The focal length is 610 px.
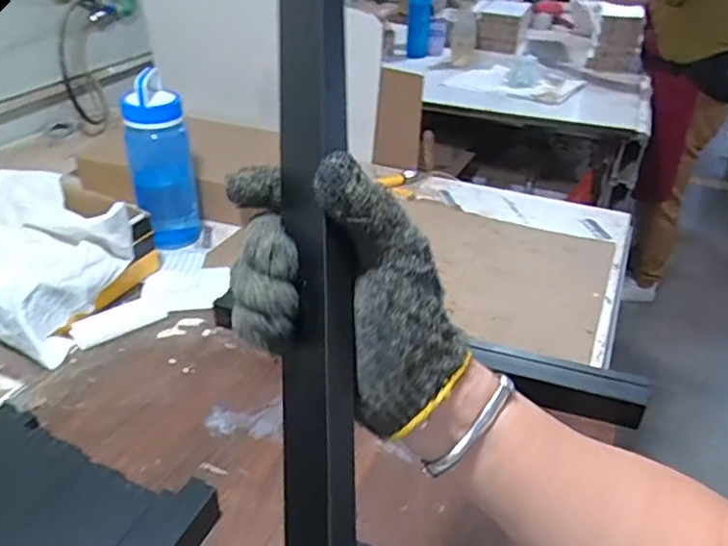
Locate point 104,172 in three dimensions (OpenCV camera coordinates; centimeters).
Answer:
(-54.7, -21.2, 126.8)

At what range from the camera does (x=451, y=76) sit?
2048mm

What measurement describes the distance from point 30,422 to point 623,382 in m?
0.672

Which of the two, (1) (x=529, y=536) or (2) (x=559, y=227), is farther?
(2) (x=559, y=227)

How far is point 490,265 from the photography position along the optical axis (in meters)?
1.075

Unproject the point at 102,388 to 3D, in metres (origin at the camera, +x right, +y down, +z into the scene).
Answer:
(-0.325, 0.144, 0.748)

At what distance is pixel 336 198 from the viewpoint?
0.269m

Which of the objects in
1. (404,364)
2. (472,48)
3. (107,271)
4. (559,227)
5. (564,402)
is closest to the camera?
(404,364)

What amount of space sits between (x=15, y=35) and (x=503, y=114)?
1.304 m

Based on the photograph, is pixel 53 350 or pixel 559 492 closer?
pixel 559 492

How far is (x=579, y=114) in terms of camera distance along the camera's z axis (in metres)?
1.742

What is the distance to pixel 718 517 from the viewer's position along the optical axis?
303 mm

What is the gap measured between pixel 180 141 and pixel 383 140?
54.0 cm

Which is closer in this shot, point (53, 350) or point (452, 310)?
point (53, 350)

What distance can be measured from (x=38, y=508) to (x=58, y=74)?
104.2 centimetres

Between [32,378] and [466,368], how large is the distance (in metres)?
0.672

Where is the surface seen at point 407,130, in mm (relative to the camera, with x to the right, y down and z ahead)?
(98, -322, 1367)

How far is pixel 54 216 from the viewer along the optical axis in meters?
0.910

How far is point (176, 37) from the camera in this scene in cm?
145.2

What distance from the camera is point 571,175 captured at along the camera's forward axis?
264.1 cm

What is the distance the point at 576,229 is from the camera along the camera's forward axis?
1.198 m

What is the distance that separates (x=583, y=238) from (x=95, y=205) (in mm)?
888

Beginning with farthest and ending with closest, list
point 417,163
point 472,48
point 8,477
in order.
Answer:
point 472,48 > point 417,163 > point 8,477
